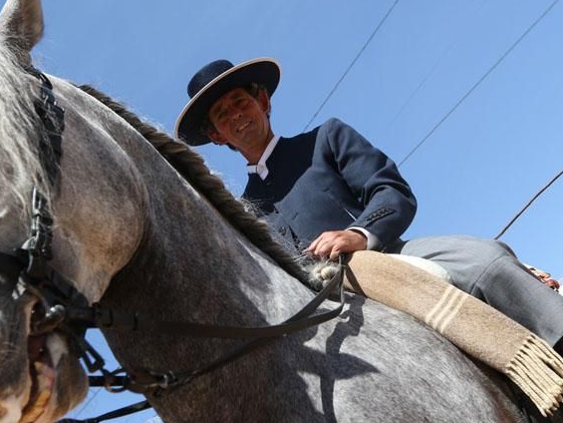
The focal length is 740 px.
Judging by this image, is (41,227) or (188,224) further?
(188,224)

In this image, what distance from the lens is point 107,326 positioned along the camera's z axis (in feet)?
6.61

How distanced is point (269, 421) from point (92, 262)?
73 cm

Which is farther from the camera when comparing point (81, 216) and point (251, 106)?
point (251, 106)

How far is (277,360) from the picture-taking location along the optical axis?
93.7 inches

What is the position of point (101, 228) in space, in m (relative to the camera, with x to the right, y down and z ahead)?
(-0.51, 0.05, 2.10)

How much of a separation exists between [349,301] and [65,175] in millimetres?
1251

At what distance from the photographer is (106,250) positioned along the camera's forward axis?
2129 mm

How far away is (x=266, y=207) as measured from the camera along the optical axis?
409 cm

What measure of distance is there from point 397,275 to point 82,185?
1.42 meters

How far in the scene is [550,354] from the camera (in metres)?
2.77

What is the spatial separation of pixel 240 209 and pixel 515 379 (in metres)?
1.23

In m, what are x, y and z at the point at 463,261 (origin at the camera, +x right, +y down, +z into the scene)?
(0.84, 0.23, 3.38)

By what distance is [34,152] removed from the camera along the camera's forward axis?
1.98 metres

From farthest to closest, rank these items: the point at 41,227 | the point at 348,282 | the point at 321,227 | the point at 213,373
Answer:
1. the point at 321,227
2. the point at 348,282
3. the point at 213,373
4. the point at 41,227

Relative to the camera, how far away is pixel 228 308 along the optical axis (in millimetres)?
2478

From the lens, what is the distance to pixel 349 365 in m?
2.42

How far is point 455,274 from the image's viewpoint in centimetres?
335

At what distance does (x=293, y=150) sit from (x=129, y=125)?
54.4 inches

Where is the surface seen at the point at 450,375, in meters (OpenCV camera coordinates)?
(0.60, 0.58, 2.57)

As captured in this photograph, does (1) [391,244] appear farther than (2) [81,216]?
Yes

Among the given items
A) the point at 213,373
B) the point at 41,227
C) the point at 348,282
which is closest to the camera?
the point at 41,227

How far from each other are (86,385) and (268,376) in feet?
2.04
